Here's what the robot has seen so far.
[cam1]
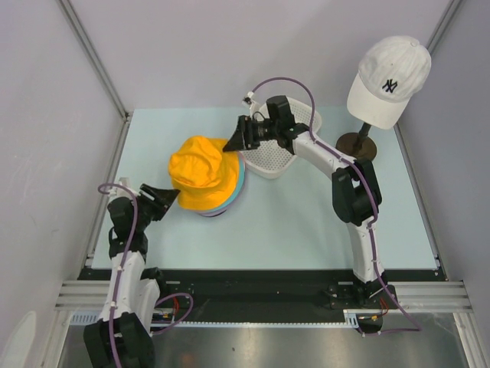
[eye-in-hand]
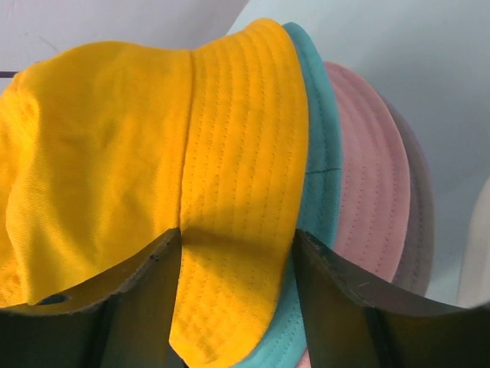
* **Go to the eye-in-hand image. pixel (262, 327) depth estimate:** 15.1 cm
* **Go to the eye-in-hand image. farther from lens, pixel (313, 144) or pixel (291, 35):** pixel (291, 35)
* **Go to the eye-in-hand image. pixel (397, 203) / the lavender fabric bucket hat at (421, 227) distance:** 2.7 cm
